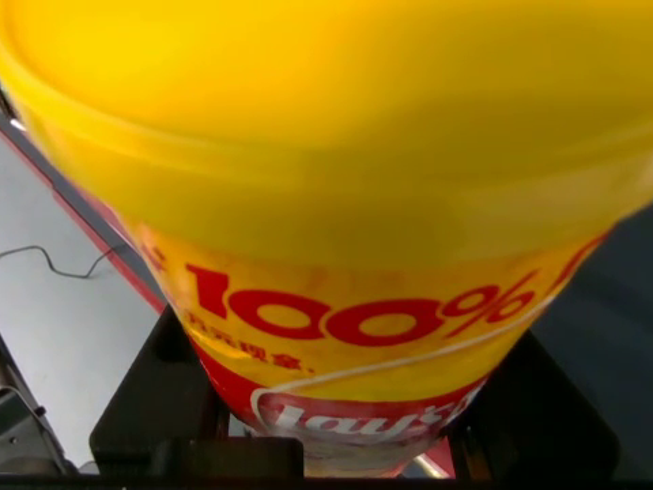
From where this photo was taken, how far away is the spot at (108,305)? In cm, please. 139.6cm
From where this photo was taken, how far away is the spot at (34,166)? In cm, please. 168.6cm
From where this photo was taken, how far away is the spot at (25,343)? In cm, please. 135.4cm
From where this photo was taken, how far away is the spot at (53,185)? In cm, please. 160.2cm
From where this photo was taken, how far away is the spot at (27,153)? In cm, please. 171.6cm
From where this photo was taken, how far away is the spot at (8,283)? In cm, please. 147.1cm
